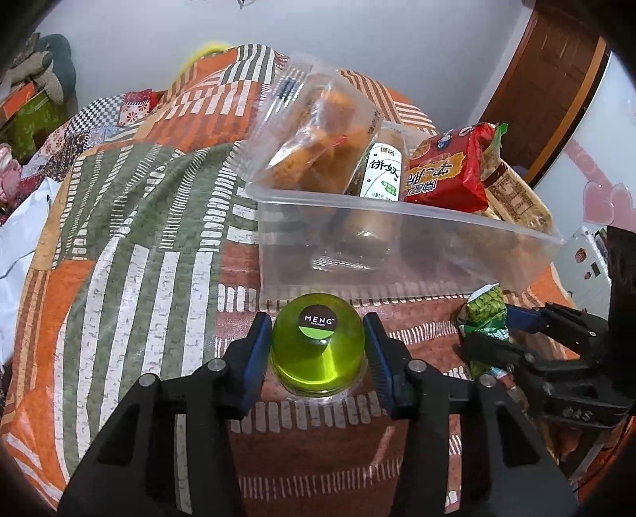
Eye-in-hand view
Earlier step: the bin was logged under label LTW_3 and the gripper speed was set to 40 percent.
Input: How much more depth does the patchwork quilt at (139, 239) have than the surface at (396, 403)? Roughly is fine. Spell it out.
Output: Sixty-nine millimetres.
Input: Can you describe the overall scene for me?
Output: A black gripper is positioned around a green domed container on a bed with a patterned cover in orange, green and brown. Behind it is a clear bin holding a red snack packet and other packaged items. A brown door and a pale wall are in the background.
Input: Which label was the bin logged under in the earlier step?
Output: The bin was logged under label LTW_3.
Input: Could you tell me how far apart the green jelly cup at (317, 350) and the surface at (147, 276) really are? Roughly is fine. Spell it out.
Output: One hundred sixteen millimetres.
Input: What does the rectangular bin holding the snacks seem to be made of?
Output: Clear plastic
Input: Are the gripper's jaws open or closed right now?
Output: Open, around an item
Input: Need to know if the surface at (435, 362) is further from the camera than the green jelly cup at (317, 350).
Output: Yes.
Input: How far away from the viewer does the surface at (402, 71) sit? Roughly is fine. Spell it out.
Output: One thousand two hundred thirty-four millimetres.
